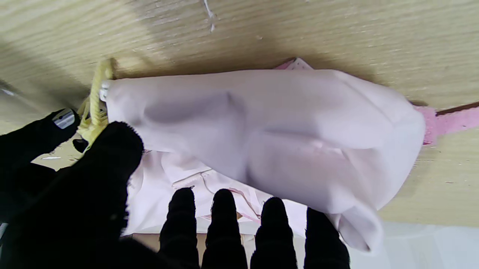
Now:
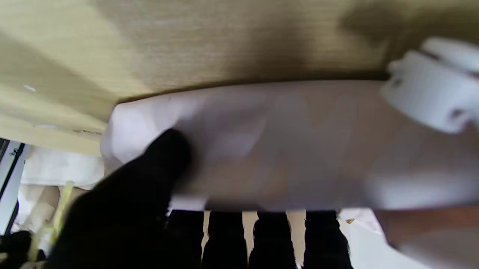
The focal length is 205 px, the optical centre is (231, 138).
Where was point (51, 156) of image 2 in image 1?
hidden
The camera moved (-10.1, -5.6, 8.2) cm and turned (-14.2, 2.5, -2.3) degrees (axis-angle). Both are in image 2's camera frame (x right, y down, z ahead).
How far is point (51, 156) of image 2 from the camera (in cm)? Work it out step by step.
In image 1: hidden, so can't triangulate
Depth by eye ≈ 87.1 cm
